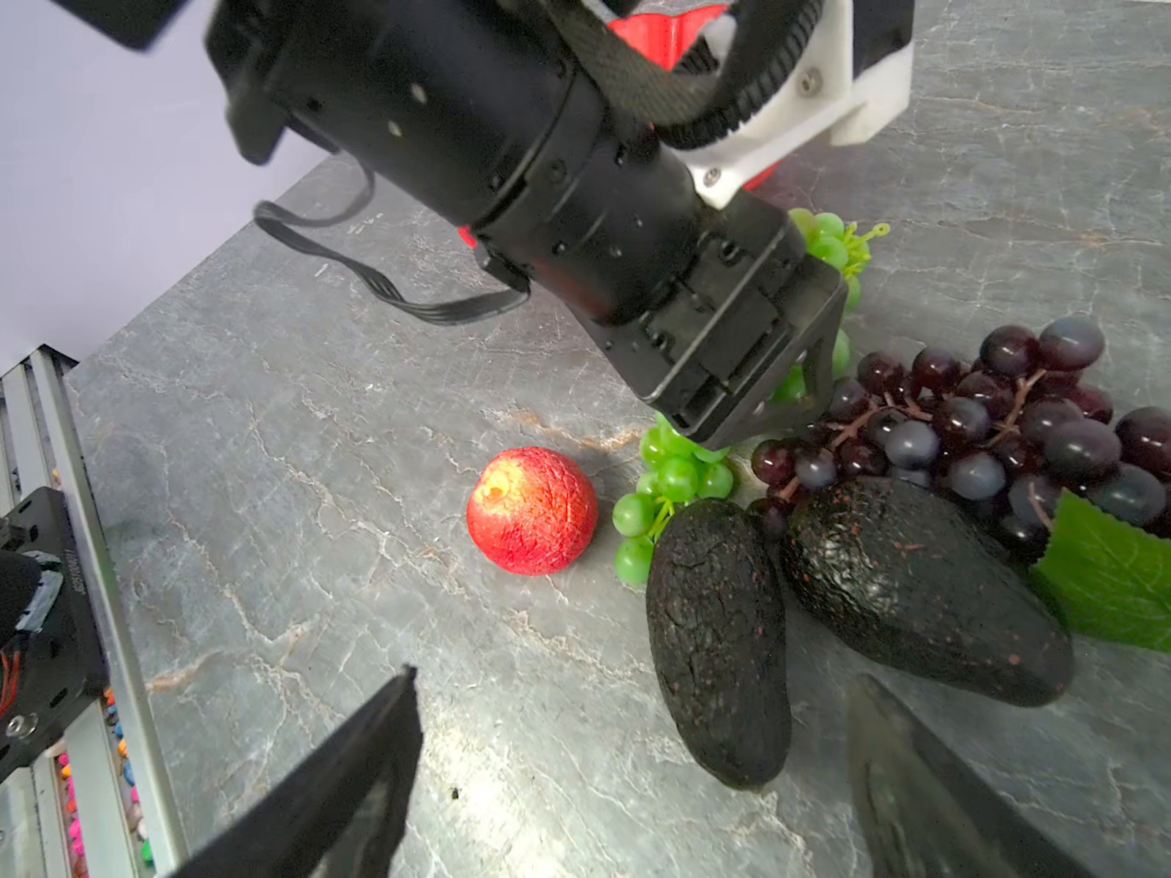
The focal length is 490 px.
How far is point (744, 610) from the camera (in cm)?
17.0
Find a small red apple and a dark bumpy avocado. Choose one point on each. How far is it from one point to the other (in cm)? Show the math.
Small red apple: at (531, 510), depth ≈ 20.9 cm
Dark bumpy avocado: at (712, 583), depth ≈ 17.3 cm
Gap across the image ≈ 7.3 cm
Depth gap = 20.9 − 17.3 = 3.6 cm
Straight-line distance = √(gap across the image² + depth gap²) = √(7.3² + 3.6²) = 8.1 cm
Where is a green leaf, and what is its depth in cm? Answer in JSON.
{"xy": [1142, 590], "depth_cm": 15.1}
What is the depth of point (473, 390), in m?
0.317
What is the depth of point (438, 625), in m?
0.248
